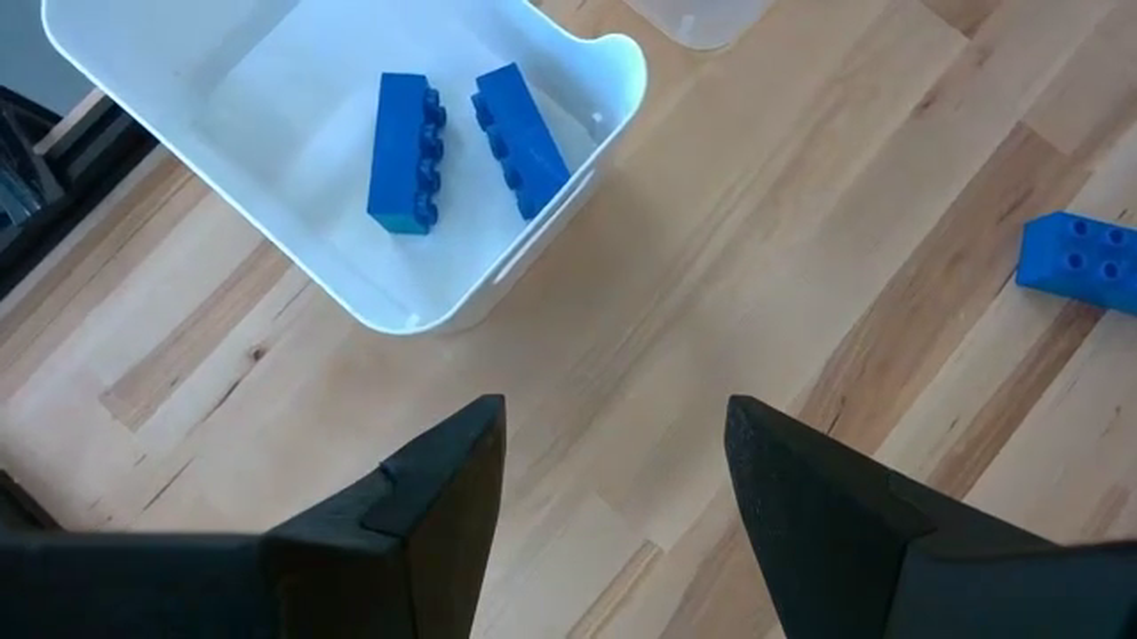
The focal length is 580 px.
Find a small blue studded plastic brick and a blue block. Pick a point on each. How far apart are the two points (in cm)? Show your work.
Small blue studded plastic brick: pixel (1079, 249), depth ≈ 25.5 cm
Blue block: pixel (510, 121), depth ≈ 25.0 cm
Gap across the image ≈ 25.9 cm
Depth gap = 25.5 − 25.0 = 0.5 cm
Straight-line distance = √(gap across the image² + depth gap²) = √(25.9² + 0.5²) = 25.9 cm
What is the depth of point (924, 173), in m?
0.281
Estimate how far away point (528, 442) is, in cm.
26.7
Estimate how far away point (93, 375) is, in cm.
27.0
